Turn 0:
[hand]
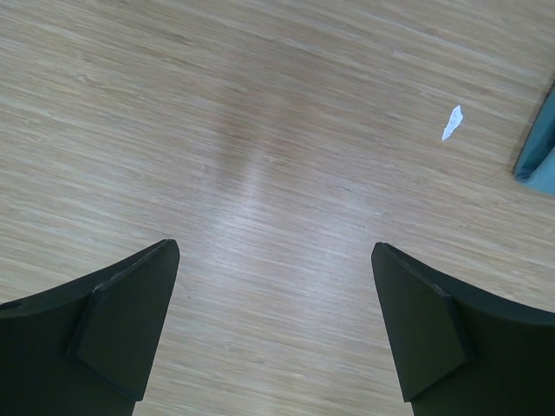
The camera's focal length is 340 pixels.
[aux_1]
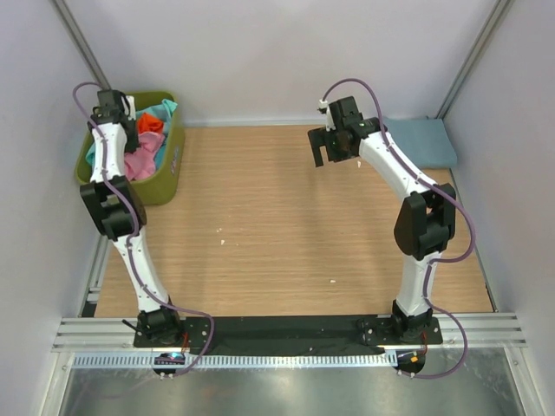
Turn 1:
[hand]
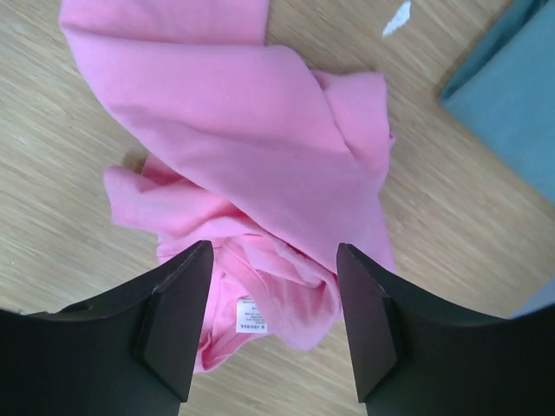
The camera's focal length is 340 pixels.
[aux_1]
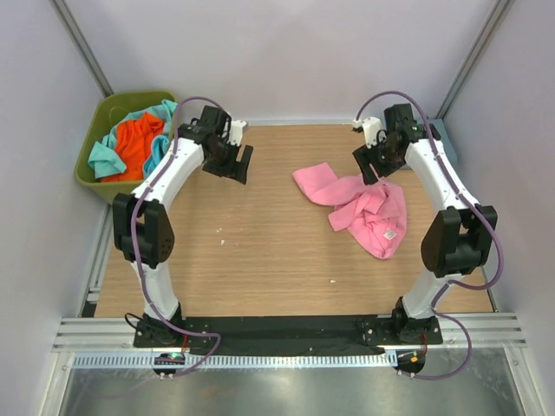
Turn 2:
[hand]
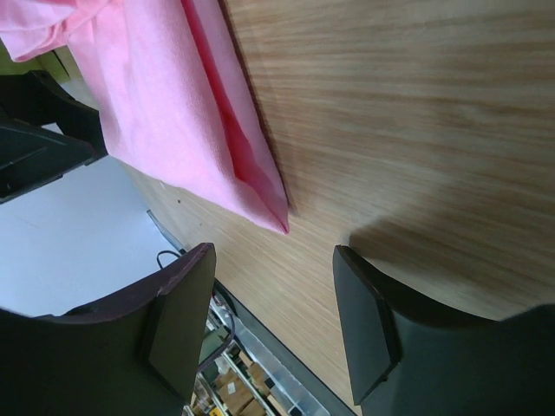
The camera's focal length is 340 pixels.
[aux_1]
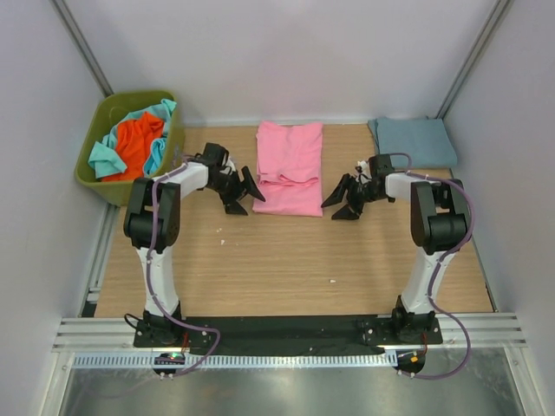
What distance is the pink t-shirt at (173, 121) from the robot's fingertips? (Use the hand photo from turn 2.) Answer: 6.9 cm
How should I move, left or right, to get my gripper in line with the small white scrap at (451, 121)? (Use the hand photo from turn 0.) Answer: right
